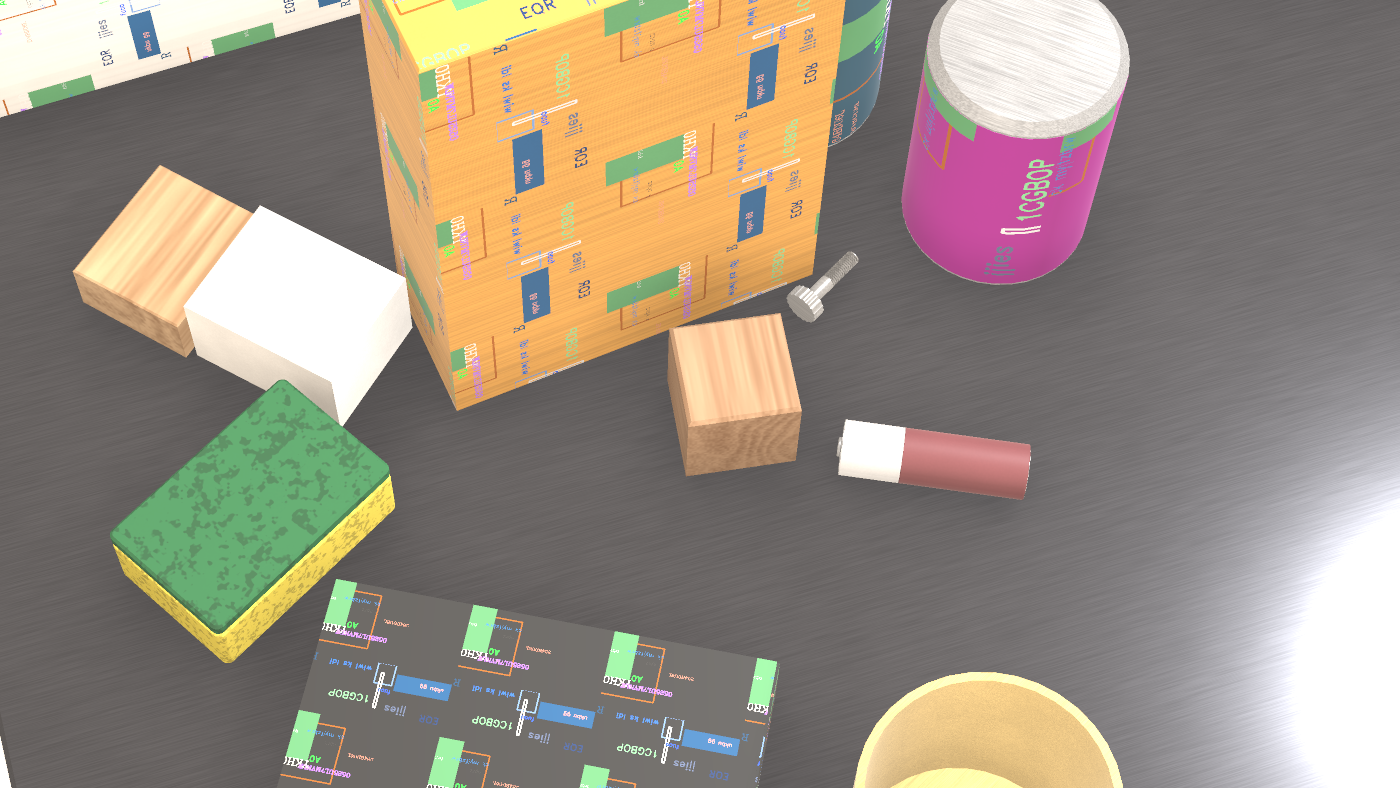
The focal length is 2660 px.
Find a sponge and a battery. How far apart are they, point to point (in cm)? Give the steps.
Sponge: at (254, 520), depth: about 95.2 cm
Battery: at (934, 459), depth: about 98.6 cm
Gap across the image: about 24.7 cm
Depth gap = 98.6 - 95.2 = 3.4 cm
Total distance = sqrt(gap across the image^2 + depth gap^2) = sqrt(24.7^2 + 3.4^2) = 24.9 cm
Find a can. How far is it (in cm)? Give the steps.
Position in the image: (1011, 134)
Edge pixels: (914, 120), (1105, 152)
Apparent size = sqrt((1105 - 914)^2 + (152 - 120)^2) = 194 px
Actual size: about 7.2 cm
Depth = focal length * actual size / apparent size = 2660 * 7.2 / 194 = 98.7 cm
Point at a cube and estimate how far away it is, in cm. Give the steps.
Position in the image: (733, 394)
Edge pixels: (724, 321), (744, 467)
Apparent size = sqrt((744 - 724)^2 + (467 - 321)^2) = 147 px
Actual size: about 5.6 cm
Depth = focal length * actual size / apparent size = 2660 * 5.6 / 147 = 101.3 cm
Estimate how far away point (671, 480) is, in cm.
100.1
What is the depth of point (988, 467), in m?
0.98
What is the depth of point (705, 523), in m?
0.99
